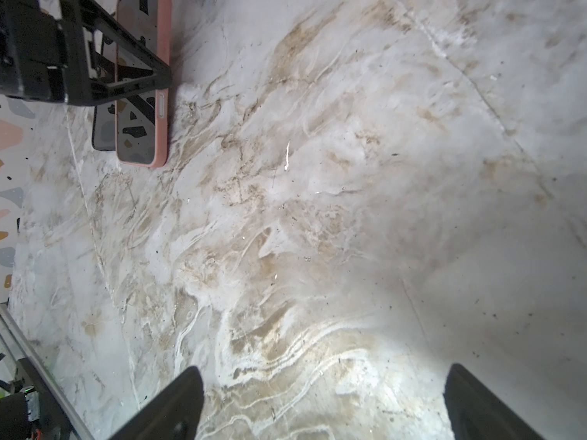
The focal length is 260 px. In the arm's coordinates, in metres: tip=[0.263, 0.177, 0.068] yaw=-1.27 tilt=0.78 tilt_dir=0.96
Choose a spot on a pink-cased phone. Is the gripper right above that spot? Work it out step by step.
Pink-cased phone: at (142, 16)
Spot straight below the gripper: (374, 342)
Gap right in the picture ≈ -0.186 m
Gap up in the picture ≈ 0.240 m
Picture right, in the arm's axes = (cos(yaw), sin(yaw)) = (cos(-1.27), sin(-1.27)) = (0.296, -0.955)
Picture up, in the arm's axes = (-sin(yaw), cos(yaw)) = (0.955, 0.296)
Move = gap right · picture right + gap up · picture up = -0.186 · (0.296, -0.955) + 0.240 · (0.955, 0.296) = (0.174, 0.249) m
New position = tip + move = (0.263, 0.177) + (0.174, 0.249) = (0.437, 0.426) m
Length of the move = √(0.174² + 0.249²) = 0.304 m
Lined up (within 0.02 m)? 0.304 ≥ 0.02, so no
